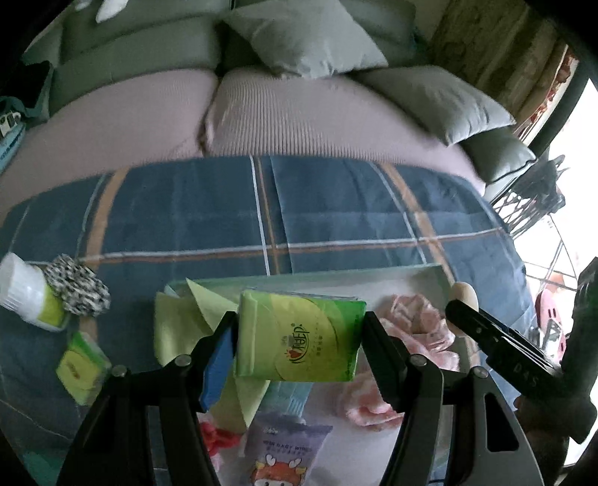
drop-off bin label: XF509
Q1. Distance of the point at (224, 199) from the lens in mm? A rough figure will do. Digits only.
A1. 252

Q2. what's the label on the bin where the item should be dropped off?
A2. the drop-off bin is labelled XF509.

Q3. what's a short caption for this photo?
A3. gripper holding a green pack over a tray

Q4. Which sits closer to the camera, the point at (241, 209) or the baby wipes pack at (278, 454), in this frame?
A4. baby wipes pack at (278, 454)

Q5. Can you tell how far the point at (132, 102) is from the camera in mm? A rough figure will do. Digits only.
A5. 347

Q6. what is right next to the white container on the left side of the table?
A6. a black and white patterned scrunchie-like thing

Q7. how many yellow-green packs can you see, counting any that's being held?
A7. two

